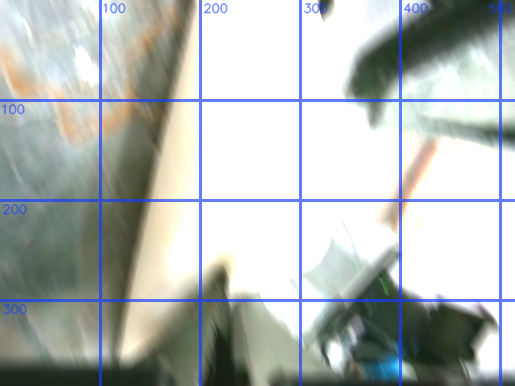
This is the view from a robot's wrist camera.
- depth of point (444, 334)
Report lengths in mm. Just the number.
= 483
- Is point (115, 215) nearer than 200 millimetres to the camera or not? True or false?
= true
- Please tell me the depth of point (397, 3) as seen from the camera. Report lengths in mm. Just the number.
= 166
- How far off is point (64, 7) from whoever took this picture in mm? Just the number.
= 67
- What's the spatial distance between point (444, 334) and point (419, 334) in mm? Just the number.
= 26
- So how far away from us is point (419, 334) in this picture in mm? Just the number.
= 497
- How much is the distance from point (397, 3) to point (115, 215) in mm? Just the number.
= 125
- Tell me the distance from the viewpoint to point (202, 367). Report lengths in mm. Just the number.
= 75
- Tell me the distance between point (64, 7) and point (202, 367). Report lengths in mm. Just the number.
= 60
